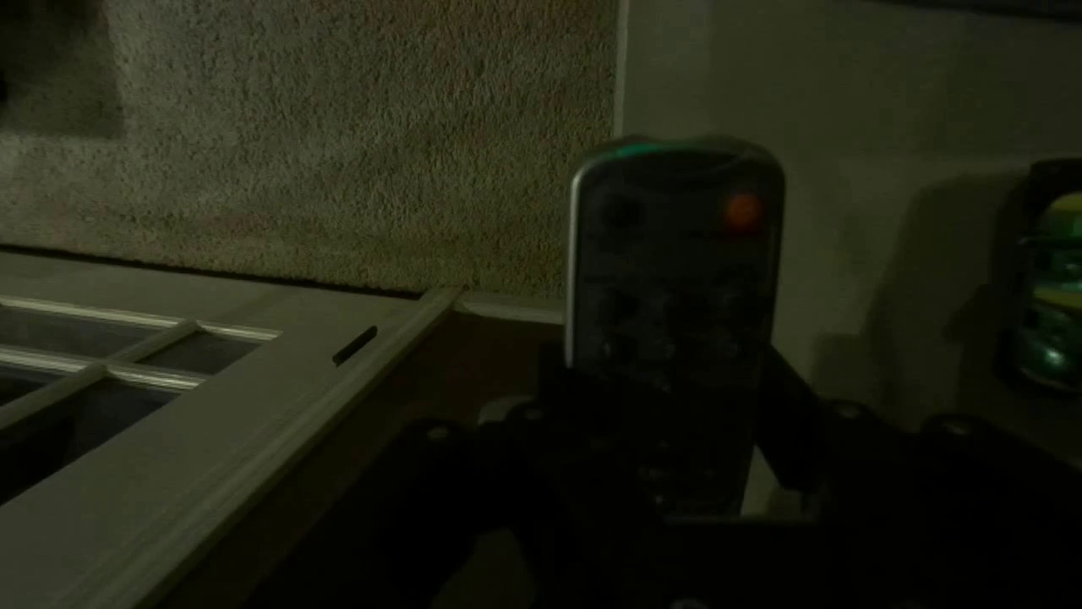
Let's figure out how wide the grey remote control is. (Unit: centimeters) 4.5
